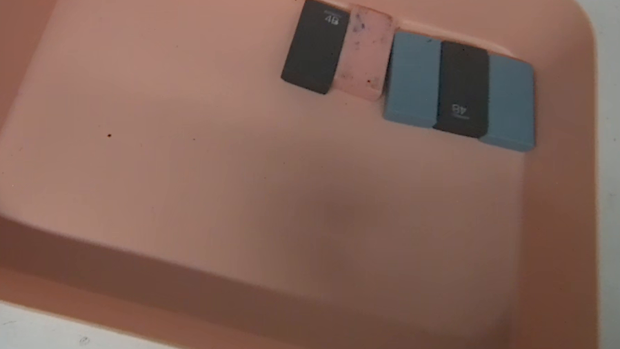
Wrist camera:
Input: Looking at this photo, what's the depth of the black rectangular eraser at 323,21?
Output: 9.5in from the camera.
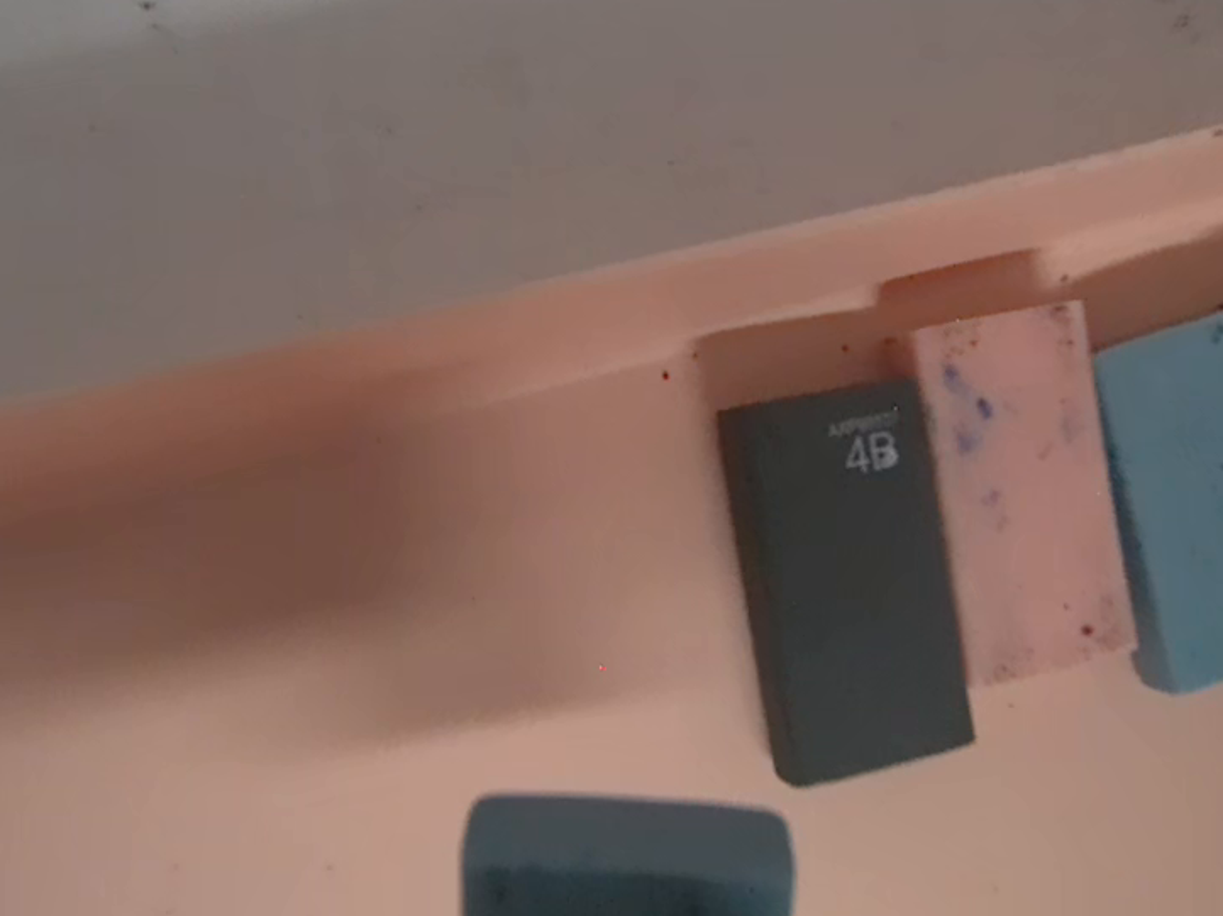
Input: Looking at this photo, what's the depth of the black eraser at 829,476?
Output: 5.6in from the camera.
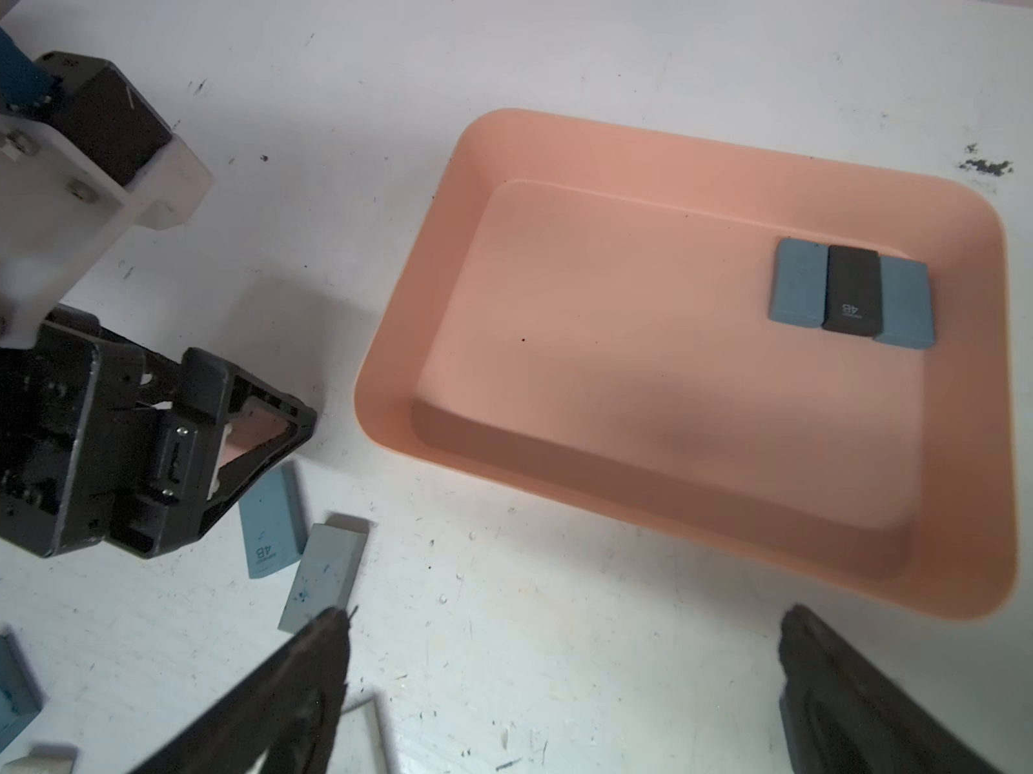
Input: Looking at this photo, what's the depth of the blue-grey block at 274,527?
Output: 8.3in from the camera.
